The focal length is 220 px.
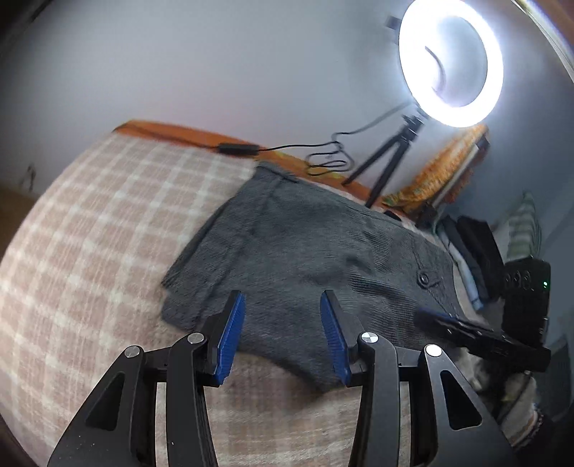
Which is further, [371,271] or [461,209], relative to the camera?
[461,209]

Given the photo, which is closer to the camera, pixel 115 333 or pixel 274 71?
pixel 115 333

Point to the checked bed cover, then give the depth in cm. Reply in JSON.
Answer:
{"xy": [100, 230], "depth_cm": 15.2}

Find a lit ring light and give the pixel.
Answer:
(451,61)

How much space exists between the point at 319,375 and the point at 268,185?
0.598 feet

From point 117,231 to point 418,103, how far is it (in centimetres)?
41.3

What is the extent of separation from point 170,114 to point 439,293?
1.646 feet

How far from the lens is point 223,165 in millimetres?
288

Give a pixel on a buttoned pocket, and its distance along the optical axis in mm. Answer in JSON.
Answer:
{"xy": [426, 278], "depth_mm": 246}

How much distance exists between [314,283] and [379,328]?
0.073 metres

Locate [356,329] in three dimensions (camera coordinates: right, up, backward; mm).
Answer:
(30, -38, -83)

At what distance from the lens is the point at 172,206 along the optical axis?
207mm

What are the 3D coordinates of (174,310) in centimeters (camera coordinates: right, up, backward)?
(-6.6, -4.4, -11.8)

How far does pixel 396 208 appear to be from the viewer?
0.450 meters

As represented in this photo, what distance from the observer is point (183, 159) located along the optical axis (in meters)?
0.264

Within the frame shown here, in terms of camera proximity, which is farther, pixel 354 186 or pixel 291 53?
pixel 354 186

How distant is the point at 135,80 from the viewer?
24.0 cm

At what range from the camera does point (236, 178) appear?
27.9 cm

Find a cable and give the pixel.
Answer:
[323,157]

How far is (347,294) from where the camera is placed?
0.615ft

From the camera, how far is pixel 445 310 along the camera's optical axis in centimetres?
21.8
